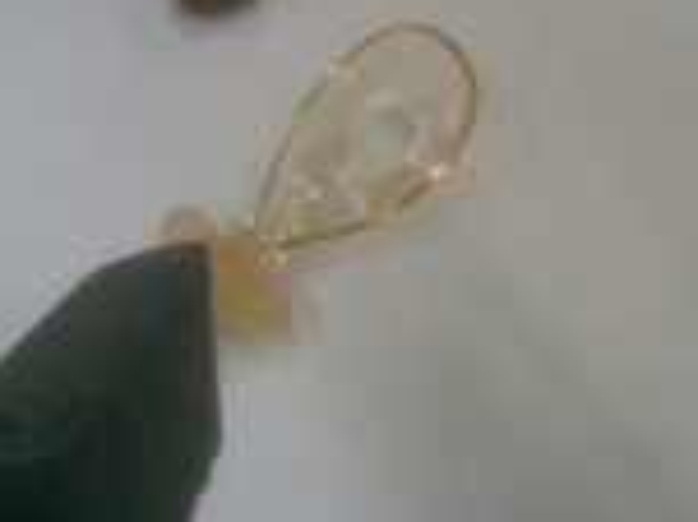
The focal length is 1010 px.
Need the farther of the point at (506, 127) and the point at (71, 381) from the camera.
point at (506, 127)

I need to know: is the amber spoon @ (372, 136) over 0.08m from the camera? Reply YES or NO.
YES

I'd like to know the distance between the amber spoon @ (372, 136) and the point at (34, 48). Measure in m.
0.068

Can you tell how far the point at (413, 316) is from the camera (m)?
0.173

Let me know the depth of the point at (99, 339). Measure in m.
0.082

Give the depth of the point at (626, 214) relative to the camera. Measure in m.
0.176

